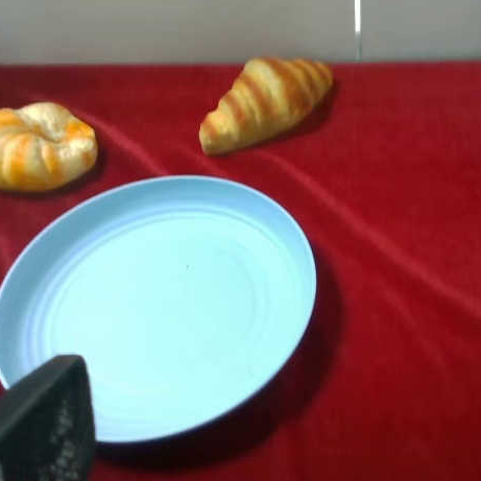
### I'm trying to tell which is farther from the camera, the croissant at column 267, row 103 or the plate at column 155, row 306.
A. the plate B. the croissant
B

